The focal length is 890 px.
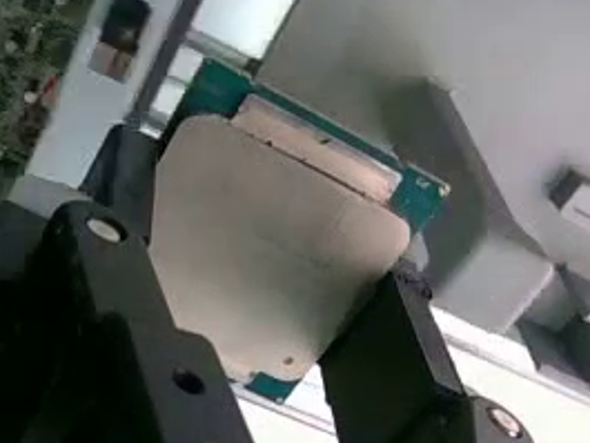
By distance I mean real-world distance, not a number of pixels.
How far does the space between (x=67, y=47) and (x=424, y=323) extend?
0.252 m

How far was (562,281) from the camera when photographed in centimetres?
43.5

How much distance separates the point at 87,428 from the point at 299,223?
0.066 metres

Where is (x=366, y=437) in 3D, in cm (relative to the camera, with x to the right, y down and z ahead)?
(1.1, 3.4, 14.1)

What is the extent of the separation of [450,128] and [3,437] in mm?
267

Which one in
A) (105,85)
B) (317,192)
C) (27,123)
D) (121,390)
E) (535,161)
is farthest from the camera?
(535,161)

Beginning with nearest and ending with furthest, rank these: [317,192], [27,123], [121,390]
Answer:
[121,390]
[317,192]
[27,123]

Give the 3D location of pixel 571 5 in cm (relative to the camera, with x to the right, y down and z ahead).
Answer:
(11.0, -8.6, 37.3)

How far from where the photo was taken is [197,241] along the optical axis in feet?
0.483

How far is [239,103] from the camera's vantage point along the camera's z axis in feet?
0.458

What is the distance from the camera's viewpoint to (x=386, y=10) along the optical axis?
0.370 meters

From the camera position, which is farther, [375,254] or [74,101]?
[74,101]

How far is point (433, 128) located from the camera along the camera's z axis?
1.167ft

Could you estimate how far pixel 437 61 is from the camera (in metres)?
0.381

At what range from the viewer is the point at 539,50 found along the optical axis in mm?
381

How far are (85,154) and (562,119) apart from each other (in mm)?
247

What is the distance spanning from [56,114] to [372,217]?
0.096 meters

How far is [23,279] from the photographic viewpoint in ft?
0.345

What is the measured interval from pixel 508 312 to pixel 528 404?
22.4 cm

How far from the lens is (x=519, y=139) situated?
39.9cm

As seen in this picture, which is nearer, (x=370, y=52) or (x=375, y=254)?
(x=375, y=254)

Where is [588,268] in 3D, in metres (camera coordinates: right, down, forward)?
(0.137, 0.023, 0.432)

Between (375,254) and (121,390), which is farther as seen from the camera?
(375,254)
